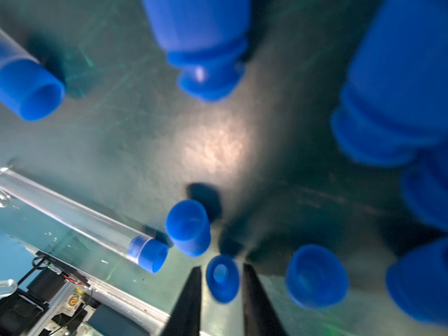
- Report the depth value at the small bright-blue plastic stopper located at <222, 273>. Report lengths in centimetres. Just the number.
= 8.6
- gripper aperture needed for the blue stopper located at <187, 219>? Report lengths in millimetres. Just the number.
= 15
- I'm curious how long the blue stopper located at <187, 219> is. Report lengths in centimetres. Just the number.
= 2.1
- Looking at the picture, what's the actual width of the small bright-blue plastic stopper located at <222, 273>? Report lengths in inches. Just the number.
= 0.6
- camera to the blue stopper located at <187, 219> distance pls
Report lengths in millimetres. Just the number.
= 70
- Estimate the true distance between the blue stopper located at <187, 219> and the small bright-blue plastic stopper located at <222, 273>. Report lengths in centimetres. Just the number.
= 3.3
